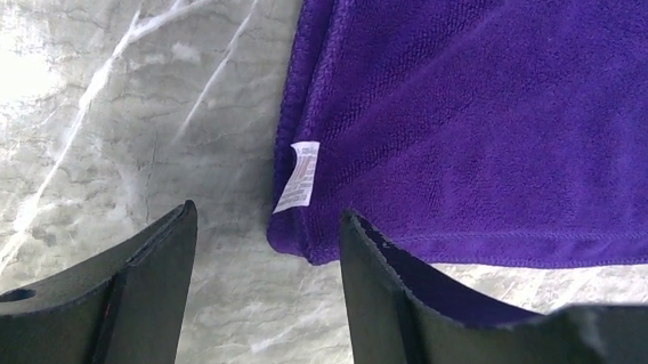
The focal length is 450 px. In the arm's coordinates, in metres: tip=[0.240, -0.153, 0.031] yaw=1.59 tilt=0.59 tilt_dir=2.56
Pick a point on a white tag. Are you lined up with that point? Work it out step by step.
White tag: at (298, 192)
Where the gripper would land: (248, 188)
Error right in the picture: about 0.014 m
Error up in the picture: about 0.003 m
Picture right, in the arm's axes = (cos(yaw), sin(yaw)) = (cos(1.59), sin(1.59)) = (-0.019, 1.000)
Picture up, in the arm's axes = (-sin(yaw), cos(yaw)) = (-1.000, -0.019)
Move = error right * picture right + error up * picture up = 0.014 * (-0.019, 1.000) + 0.003 * (-1.000, -0.019) = (-0.003, 0.014) m
New position = tip + move = (0.240, -0.153) + (-0.003, 0.014) = (0.237, -0.139) m
Distance to move = sqrt((-0.003)^2 + 0.014^2) = 0.014 m
Lined up (within 0.02 m)? 0.014 < 0.02, so yes
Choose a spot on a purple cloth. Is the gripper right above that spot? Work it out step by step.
Purple cloth: at (470, 78)
Where the gripper would land: (248, 188)
Error right in the picture: about 0.086 m
Error up in the picture: about 0.038 m
Picture right, in the arm's axes = (cos(yaw), sin(yaw)) = (cos(1.59), sin(1.59)) = (-0.019, 1.000)
Picture up, in the arm's axes = (-sin(yaw), cos(yaw)) = (-1.000, -0.019)
Move = error right * picture right + error up * picture up = 0.086 * (-0.019, 1.000) + 0.038 * (-1.000, -0.019) = (-0.040, 0.085) m
New position = tip + move = (0.240, -0.153) + (-0.040, 0.085) = (0.200, -0.068) m
Distance to move = sqrt((-0.040)^2 + 0.085^2) = 0.094 m
Lined up (within 0.02 m)? 0.094 >= 0.02, so no
